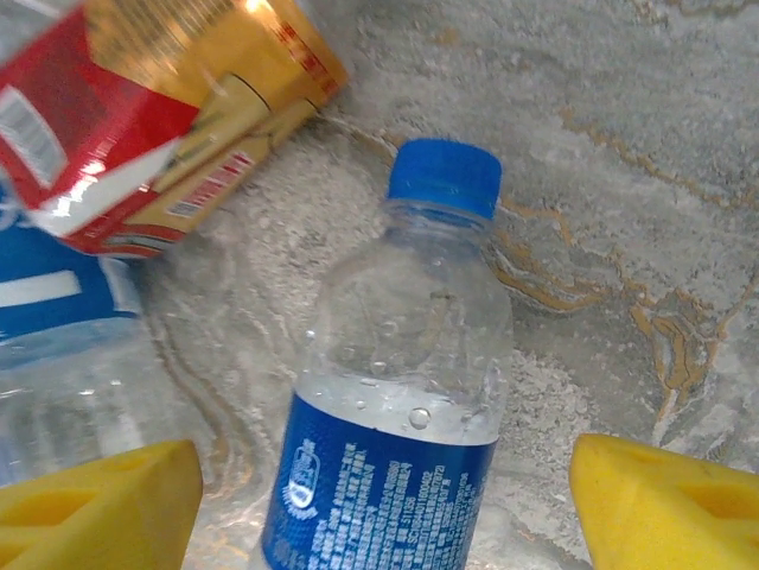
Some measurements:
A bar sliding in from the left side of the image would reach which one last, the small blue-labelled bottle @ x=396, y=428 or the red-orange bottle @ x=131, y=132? The small blue-labelled bottle.
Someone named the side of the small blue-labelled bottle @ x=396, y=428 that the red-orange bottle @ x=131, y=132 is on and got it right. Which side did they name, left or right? Left.
